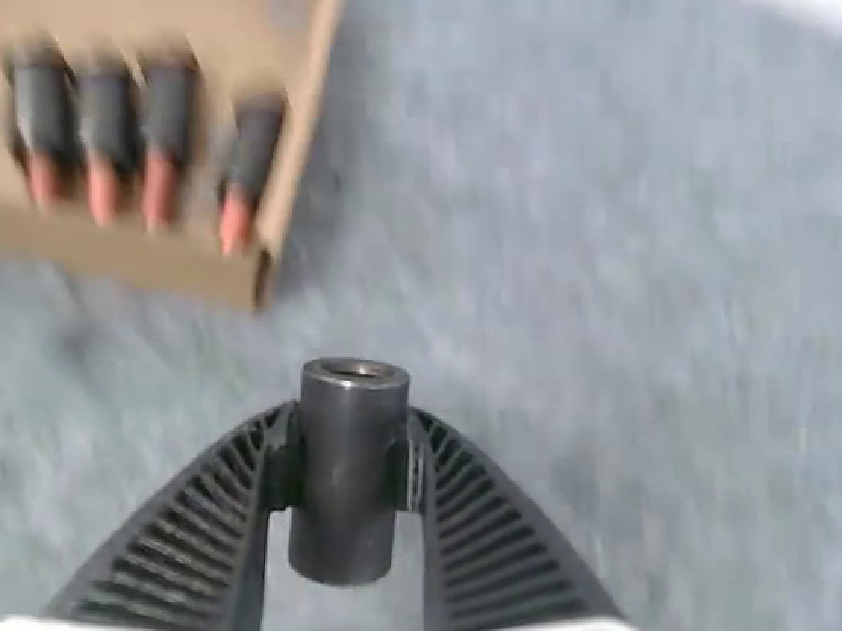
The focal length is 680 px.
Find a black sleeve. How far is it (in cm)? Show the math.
Location: (349, 506)
Opposite edges: (304, 469), (405, 475)
Apparent size = √((405 − 304)² + (475 − 469)²) = 101 px
Real size ≈ 1.8 cm
Distance from the camera = focal length × real size / apparent size = 680 × 1.8 / 101 = 12.1 cm
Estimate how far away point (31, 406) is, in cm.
19.4
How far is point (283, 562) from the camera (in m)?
0.186
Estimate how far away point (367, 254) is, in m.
0.249
